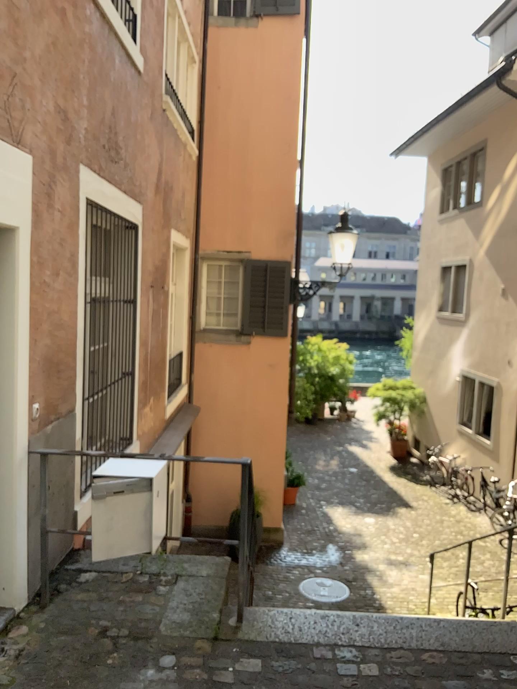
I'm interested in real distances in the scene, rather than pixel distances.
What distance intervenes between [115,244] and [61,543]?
2.28 metres

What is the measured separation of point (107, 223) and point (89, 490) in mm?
2390

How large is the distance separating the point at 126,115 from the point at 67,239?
1699mm

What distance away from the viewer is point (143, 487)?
9.33 feet

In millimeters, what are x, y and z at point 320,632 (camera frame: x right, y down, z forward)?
(323, 1542, 3082)

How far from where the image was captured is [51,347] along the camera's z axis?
3434 millimetres

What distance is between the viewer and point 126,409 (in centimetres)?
489

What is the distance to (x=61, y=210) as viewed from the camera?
11.5 feet

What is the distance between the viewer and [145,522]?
286 cm

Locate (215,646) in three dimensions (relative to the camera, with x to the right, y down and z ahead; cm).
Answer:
(-22, 152, 291)

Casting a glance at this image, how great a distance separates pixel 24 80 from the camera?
288cm

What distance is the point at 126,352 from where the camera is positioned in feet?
16.1

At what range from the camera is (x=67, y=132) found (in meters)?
3.52

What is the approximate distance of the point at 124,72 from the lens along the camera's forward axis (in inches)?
185

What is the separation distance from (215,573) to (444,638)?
1375mm

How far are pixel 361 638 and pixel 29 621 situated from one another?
1749 mm

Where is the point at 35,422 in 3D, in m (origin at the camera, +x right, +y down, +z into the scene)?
(-1.26, 0.45, 3.25)
